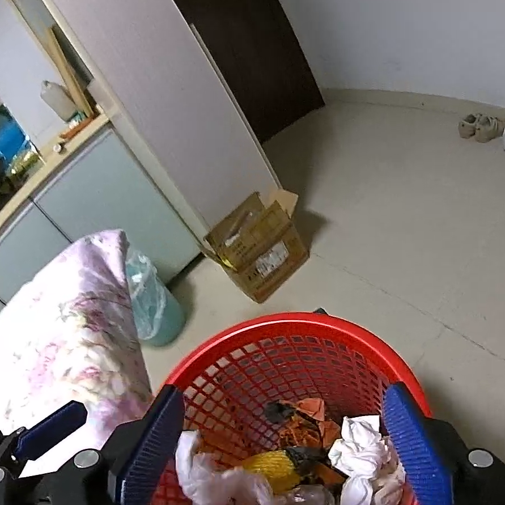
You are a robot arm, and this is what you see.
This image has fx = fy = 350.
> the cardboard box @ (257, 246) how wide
0.304 meters
